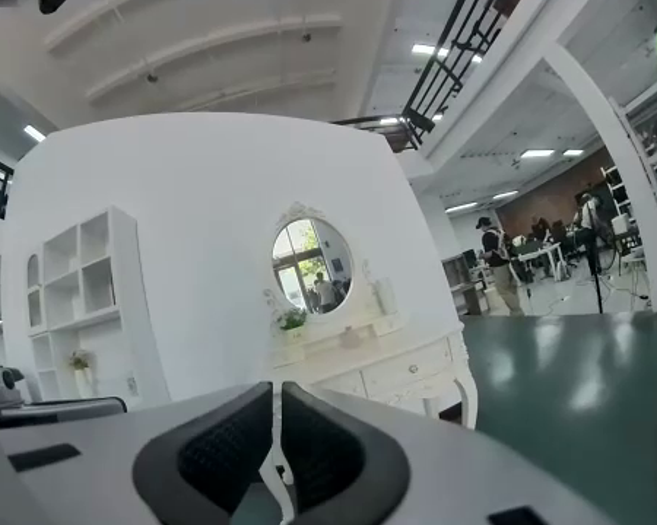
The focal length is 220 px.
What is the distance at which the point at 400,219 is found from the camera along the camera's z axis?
1425mm

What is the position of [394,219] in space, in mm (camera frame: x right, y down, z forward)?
(423, -272, 1414)

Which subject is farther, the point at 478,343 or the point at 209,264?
the point at 478,343

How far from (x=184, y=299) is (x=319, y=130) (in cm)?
145.0

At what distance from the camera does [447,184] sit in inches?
169.82

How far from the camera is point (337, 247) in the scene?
51.90 inches

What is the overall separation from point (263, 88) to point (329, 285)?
5.283 metres

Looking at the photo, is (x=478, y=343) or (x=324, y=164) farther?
(x=478, y=343)

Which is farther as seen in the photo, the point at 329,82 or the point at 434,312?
the point at 329,82

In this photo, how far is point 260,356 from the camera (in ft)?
3.552

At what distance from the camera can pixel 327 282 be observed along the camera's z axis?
50.13 inches

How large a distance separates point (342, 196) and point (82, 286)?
5.497 feet

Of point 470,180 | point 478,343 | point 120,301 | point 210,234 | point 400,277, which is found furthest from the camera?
point 470,180

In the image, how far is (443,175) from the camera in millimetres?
3729

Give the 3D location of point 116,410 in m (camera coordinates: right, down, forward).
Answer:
(-0.173, 0.126, 0.108)

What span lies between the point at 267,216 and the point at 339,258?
488 mm

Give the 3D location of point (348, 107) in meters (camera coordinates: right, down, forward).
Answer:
(0.622, -3.827, 5.006)

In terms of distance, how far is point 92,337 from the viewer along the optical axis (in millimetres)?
890

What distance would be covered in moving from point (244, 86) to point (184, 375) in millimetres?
5634

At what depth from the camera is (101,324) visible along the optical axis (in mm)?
920

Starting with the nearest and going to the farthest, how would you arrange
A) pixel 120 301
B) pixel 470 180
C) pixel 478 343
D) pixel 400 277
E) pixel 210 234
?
pixel 120 301, pixel 210 234, pixel 400 277, pixel 478 343, pixel 470 180

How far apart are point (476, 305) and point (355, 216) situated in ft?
13.031

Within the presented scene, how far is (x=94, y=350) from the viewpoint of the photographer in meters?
0.874
